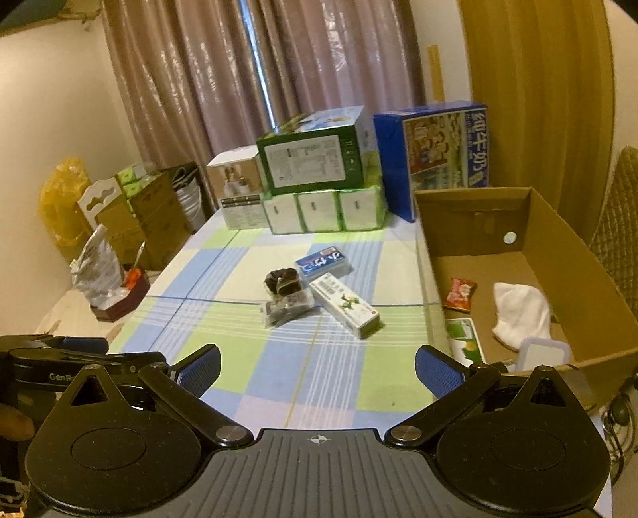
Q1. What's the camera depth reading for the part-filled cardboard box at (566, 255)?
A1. 0.305 m

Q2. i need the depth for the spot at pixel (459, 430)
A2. 0.055 m

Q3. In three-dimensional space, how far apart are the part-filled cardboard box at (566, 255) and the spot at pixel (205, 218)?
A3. 1.879 m

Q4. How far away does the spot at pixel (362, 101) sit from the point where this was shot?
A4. 1.337 m

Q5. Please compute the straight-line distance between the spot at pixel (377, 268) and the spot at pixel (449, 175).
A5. 0.290 m

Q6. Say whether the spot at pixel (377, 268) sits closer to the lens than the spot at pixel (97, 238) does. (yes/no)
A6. yes

